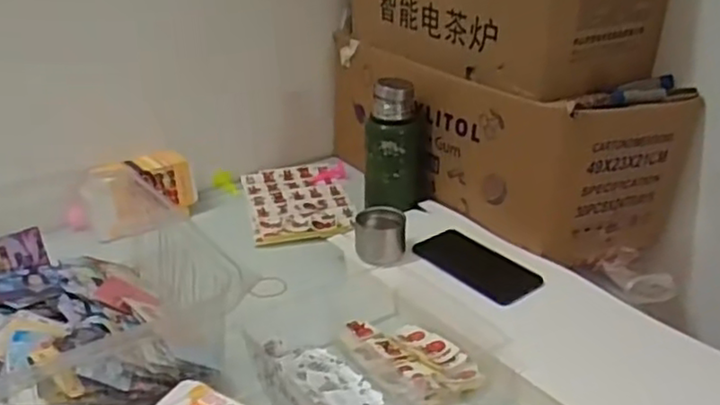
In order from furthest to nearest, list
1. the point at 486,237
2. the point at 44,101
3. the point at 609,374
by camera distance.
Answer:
the point at 44,101 → the point at 486,237 → the point at 609,374

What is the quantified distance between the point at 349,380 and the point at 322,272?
0.707ft

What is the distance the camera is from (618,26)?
86.8 cm

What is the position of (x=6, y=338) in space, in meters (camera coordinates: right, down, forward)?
(-0.324, 0.125, 0.622)

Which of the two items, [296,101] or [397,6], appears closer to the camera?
[397,6]

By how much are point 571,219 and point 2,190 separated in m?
0.868

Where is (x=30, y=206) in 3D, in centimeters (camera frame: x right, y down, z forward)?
(-52.6, 0.7, 108.6)

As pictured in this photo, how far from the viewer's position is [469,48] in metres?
0.890

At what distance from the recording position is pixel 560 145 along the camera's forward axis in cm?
79.3

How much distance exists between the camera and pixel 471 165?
0.910 metres

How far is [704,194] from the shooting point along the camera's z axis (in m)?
0.957

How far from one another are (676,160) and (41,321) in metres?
0.798

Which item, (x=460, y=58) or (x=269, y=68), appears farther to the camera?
(x=269, y=68)

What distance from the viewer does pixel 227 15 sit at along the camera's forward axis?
4.023 ft

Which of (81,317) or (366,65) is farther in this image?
(366,65)

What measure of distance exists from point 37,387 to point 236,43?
2.665 feet

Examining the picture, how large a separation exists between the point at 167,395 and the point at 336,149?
0.700 metres

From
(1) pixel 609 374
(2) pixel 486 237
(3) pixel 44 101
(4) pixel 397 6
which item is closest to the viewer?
(1) pixel 609 374

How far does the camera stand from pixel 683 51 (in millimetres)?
912

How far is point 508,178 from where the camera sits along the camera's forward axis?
86.0cm

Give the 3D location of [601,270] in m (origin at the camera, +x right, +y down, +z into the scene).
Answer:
(0.339, 0.096, 0.944)

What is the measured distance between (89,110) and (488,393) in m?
0.850

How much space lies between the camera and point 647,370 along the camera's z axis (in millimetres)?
654
